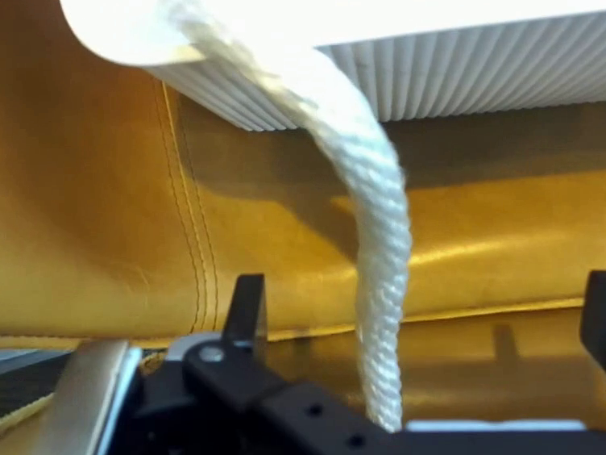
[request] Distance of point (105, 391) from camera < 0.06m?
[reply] no
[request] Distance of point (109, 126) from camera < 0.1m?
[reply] no
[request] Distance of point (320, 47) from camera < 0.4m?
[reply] yes
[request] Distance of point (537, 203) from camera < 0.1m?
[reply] no
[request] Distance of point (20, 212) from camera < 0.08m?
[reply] no
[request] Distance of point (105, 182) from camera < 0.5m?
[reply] yes
